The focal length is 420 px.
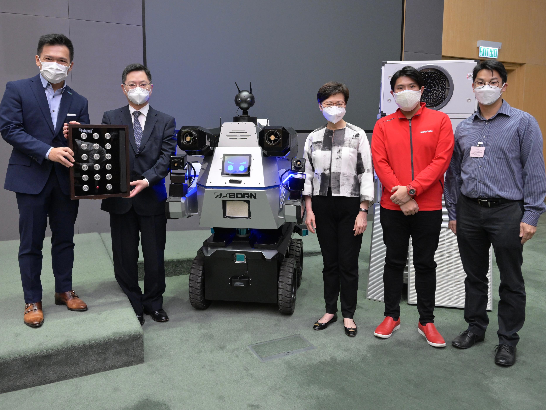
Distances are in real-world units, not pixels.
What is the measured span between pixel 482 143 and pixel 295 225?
1.58 metres

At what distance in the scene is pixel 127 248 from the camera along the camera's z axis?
284 cm

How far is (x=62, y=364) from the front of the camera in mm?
2208

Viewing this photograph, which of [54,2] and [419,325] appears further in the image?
[54,2]

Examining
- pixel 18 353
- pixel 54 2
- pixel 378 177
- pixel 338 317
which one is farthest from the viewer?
pixel 54 2

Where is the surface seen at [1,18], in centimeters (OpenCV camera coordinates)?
(-259, -178, 405)

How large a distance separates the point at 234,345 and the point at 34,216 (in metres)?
1.38

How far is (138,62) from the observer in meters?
4.70

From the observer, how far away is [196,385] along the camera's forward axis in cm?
218

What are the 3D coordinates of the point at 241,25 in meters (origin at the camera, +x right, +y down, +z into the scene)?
(-0.37, -2.09, 4.95)

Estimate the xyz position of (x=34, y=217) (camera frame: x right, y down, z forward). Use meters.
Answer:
(-1.32, 0.07, 2.35)

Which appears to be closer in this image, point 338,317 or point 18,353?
point 18,353

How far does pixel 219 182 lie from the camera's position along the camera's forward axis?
2.75m

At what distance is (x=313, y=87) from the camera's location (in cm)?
542

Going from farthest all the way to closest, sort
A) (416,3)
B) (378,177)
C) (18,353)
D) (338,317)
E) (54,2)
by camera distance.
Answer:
(416,3)
(54,2)
(338,317)
(378,177)
(18,353)

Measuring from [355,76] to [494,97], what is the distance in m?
3.59

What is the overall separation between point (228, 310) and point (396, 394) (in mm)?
1428

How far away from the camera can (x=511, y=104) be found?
752cm

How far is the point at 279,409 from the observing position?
77.8 inches

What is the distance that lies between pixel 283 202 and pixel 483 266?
4.27 ft

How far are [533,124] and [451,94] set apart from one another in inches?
45.9

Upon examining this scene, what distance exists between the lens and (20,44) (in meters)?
4.14
